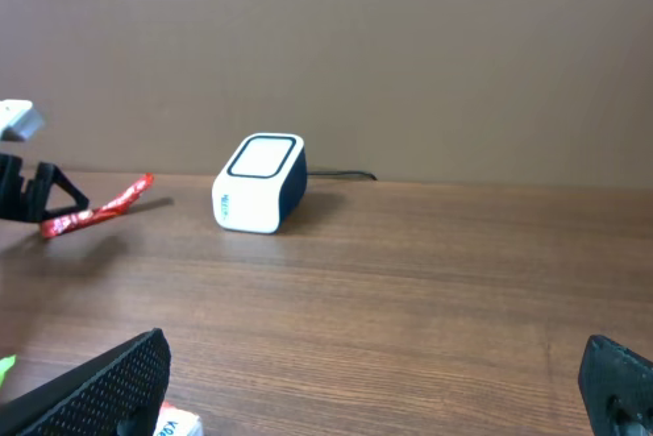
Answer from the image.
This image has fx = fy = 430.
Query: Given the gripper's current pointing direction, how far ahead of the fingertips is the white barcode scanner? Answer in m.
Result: 0.391
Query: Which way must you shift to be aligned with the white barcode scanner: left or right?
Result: left
